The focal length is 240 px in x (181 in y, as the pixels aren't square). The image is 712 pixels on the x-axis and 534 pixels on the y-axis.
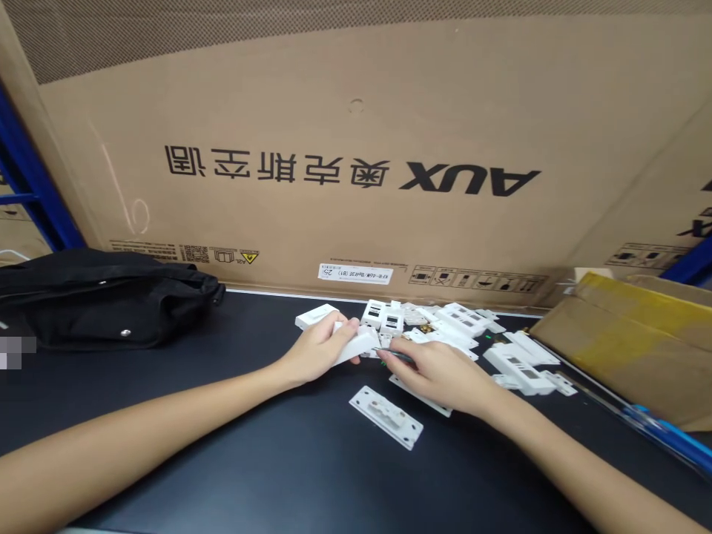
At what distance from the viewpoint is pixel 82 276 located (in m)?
0.254

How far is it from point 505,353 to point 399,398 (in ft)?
0.647

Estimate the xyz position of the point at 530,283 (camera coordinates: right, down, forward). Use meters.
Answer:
(0.333, 0.044, 0.546)

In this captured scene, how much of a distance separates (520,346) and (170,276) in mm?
590

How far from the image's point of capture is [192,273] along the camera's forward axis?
30.9 centimetres

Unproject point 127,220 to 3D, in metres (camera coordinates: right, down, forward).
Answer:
(-0.417, -0.115, 0.359)

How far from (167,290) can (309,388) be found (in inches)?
10.24

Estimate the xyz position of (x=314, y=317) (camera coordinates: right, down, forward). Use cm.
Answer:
(-6.9, 11.0, 38.2)

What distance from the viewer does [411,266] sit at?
1.590ft

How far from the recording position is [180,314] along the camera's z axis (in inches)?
11.53

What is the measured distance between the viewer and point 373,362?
35.9 centimetres

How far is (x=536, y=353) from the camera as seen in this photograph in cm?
46.0

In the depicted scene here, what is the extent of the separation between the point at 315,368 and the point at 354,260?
0.872 ft

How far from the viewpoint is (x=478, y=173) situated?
397mm

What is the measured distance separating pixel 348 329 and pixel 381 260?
221mm

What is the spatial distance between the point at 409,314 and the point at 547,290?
289 mm

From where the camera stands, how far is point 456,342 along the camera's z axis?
44.5 cm

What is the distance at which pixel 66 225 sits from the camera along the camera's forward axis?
1.106ft
